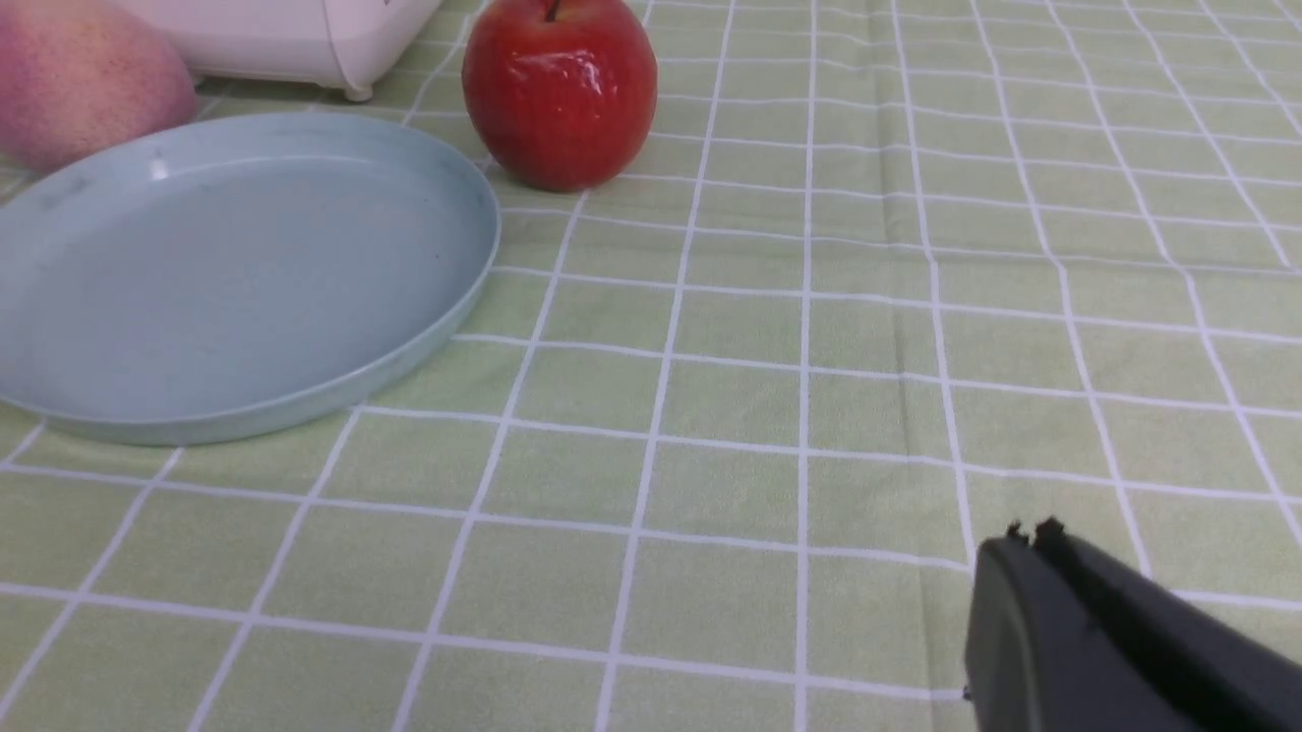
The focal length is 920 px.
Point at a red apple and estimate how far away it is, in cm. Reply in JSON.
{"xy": [557, 69], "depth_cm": 34.8}
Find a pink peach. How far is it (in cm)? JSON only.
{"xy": [97, 87], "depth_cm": 35.9}
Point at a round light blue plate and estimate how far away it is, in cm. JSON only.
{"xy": [246, 260], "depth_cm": 35.2}
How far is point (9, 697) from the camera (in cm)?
22.5
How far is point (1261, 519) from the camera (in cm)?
26.8
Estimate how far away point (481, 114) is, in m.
0.367
